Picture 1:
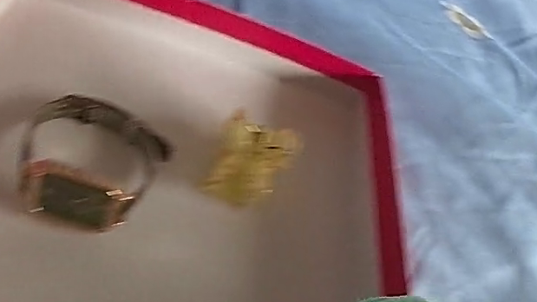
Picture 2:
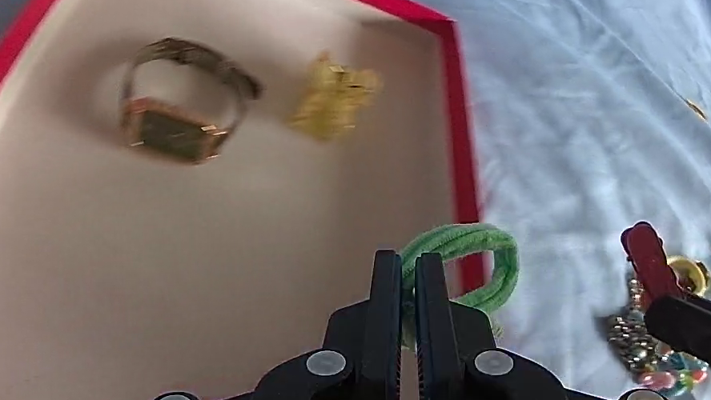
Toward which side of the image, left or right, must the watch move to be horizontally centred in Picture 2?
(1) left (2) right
(2)
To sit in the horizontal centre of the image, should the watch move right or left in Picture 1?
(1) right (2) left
(1)
